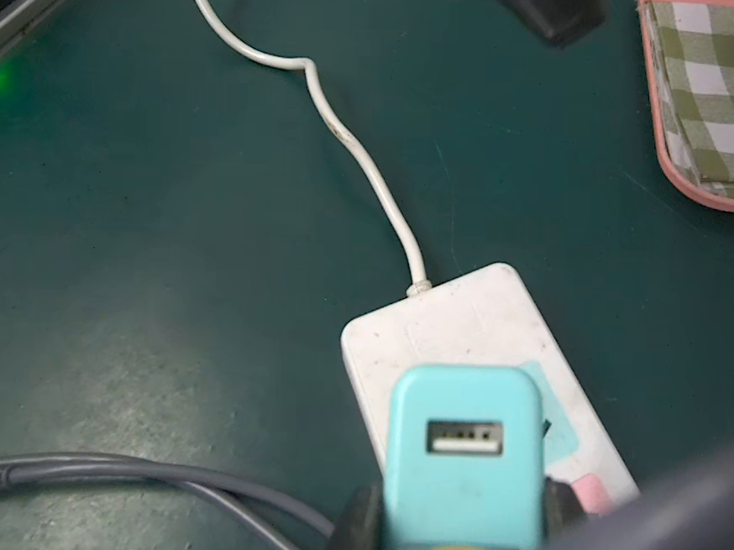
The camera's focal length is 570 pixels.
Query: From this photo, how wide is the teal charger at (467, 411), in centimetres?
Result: 2.3 cm
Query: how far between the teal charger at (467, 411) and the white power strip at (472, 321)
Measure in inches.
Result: 5.9 in
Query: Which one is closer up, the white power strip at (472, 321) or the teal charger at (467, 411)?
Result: the teal charger
